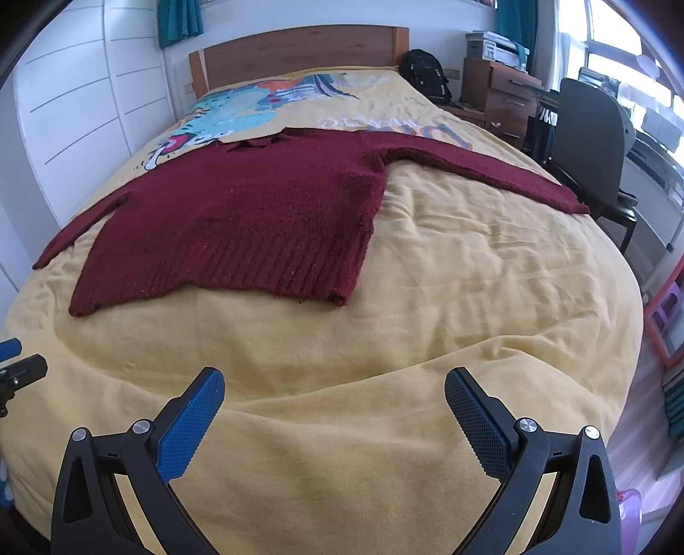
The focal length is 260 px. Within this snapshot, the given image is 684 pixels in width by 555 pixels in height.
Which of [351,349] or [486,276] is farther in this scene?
[486,276]

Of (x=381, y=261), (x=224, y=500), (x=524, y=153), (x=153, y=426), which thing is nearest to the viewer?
(x=153, y=426)

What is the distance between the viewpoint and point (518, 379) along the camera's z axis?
0.530ft

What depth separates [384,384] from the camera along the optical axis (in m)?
0.182

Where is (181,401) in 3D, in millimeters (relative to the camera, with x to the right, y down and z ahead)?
(-55, 39, 76)

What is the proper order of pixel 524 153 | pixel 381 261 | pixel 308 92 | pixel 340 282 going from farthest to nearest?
pixel 524 153, pixel 308 92, pixel 381 261, pixel 340 282

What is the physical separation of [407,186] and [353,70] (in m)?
1.655

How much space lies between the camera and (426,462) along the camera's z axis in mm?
135

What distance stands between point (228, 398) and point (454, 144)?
648 millimetres

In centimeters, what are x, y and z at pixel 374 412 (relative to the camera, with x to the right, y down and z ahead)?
(2.6, 8.3, 16.7)

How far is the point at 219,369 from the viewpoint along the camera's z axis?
19.8 centimetres

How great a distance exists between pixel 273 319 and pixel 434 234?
20.3cm

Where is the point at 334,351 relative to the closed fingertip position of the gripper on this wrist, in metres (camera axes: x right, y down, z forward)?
(-0.003, 0.011, 0.074)

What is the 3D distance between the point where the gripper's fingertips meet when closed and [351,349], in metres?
0.076

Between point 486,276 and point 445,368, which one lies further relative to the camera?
point 486,276

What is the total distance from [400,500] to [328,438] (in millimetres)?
63

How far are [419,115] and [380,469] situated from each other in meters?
0.946

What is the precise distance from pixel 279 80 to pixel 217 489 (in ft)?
6.370

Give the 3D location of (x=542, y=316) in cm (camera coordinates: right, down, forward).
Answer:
(20.5, 2.6, 20.4)

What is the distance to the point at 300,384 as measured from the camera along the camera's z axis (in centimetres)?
19.0

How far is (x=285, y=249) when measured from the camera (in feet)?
0.844

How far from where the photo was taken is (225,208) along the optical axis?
315mm

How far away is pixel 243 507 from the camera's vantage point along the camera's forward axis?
12.0 centimetres

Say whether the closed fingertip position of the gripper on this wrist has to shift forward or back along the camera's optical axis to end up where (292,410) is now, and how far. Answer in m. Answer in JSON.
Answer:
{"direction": "forward", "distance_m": 0.045}

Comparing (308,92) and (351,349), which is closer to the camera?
(351,349)

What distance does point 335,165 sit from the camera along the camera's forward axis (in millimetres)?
370

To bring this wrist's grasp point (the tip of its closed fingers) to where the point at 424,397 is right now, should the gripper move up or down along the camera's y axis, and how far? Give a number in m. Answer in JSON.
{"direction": "down", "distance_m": 0.039}
